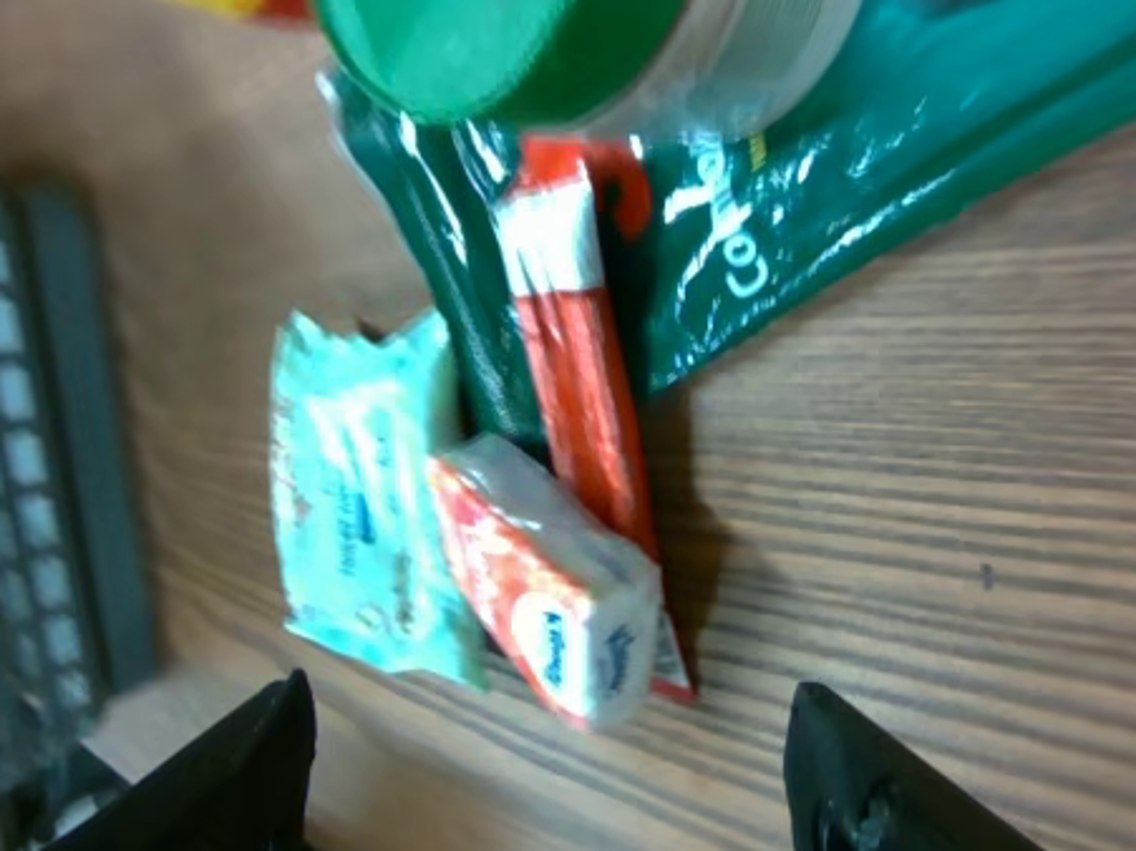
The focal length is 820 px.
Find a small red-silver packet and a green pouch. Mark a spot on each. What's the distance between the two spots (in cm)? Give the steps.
Small red-silver packet: pixel (560, 585), depth ≈ 19.3 cm
Green pouch: pixel (963, 94), depth ≈ 14.4 cm
Offset across the image ≈ 12.0 cm
Depth offset = 19.3 - 14.4 = 4.9 cm
Distance = sqrt(offset across the image^2 + depth offset^2) = sqrt(12.0^2 + 4.9^2) = 13.0 cm
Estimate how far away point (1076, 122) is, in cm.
13.5
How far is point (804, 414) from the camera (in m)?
0.191
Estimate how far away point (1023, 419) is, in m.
0.160
